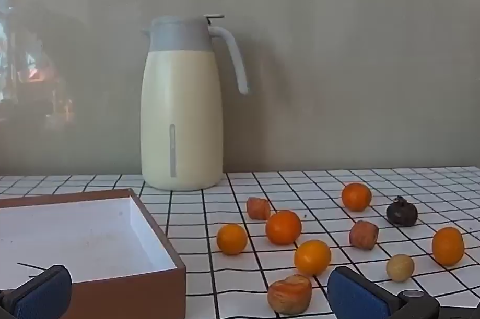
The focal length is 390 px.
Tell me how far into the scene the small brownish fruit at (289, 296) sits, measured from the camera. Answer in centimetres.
29.0 centimetres.
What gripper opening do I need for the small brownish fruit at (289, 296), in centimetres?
Best guess: 3.5 centimetres.
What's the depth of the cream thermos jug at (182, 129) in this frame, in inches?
Around 23.3 inches.
